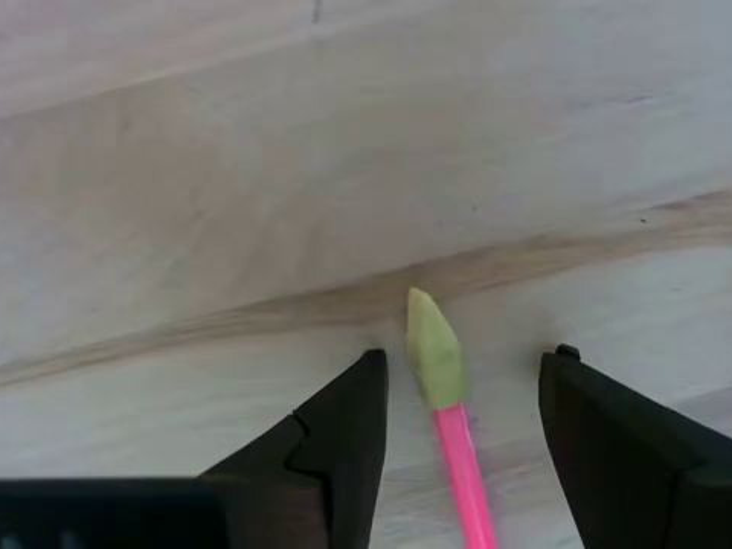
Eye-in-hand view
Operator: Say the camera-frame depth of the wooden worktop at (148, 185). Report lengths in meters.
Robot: 0.096
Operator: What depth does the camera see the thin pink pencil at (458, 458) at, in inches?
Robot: 4.3
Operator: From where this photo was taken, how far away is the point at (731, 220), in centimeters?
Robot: 9.3
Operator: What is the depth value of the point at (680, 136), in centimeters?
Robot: 8.9
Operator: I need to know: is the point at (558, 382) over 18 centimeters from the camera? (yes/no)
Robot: no
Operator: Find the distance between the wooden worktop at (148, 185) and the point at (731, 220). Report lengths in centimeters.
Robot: 11.4
